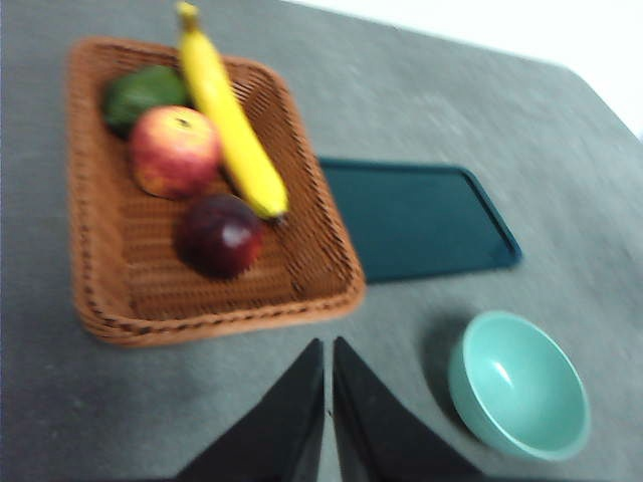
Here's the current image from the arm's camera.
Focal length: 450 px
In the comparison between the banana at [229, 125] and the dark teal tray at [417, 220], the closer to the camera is the banana.
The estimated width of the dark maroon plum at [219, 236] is 2.4 inches.
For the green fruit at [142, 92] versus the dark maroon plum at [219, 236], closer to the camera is the dark maroon plum.
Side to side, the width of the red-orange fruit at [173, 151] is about 2.7 inches.
